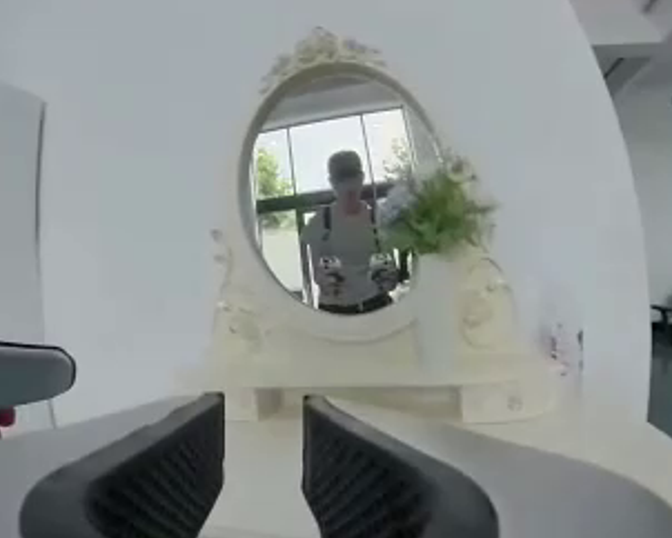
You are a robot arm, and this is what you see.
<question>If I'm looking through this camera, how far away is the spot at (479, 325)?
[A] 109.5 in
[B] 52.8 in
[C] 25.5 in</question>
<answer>C</answer>
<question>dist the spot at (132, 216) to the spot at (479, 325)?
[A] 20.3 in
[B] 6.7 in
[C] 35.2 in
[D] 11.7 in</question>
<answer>C</answer>
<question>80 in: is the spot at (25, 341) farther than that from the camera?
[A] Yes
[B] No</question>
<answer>B</answer>
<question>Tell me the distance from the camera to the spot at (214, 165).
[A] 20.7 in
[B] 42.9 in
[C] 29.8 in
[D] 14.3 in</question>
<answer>C</answer>
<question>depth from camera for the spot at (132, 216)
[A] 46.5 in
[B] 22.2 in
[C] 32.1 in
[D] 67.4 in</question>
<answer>C</answer>
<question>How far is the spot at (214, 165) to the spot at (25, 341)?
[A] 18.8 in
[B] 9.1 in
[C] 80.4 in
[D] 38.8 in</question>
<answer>D</answer>
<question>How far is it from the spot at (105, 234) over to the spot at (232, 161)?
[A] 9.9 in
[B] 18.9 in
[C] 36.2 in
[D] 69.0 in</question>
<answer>B</answer>
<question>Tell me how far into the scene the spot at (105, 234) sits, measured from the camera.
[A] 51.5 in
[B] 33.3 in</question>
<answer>B</answer>
